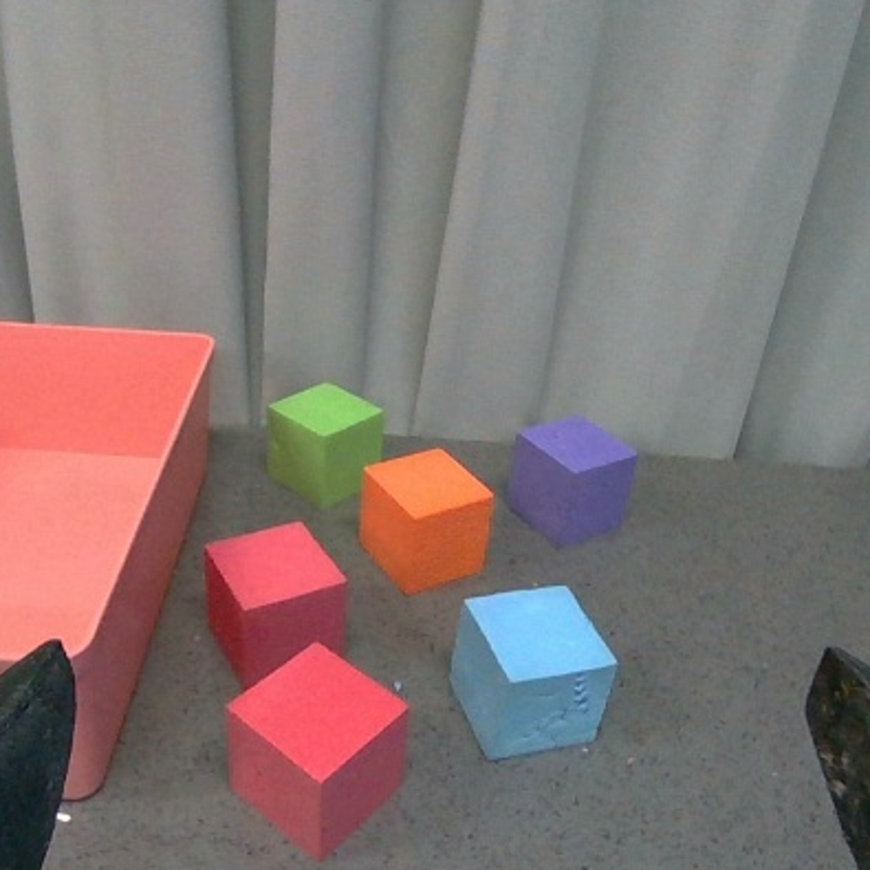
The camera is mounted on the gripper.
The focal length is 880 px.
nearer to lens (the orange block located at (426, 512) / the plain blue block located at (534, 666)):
The plain blue block
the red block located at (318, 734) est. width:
8 cm
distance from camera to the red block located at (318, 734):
38 cm
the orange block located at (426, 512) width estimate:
9 cm
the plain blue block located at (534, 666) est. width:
9 cm
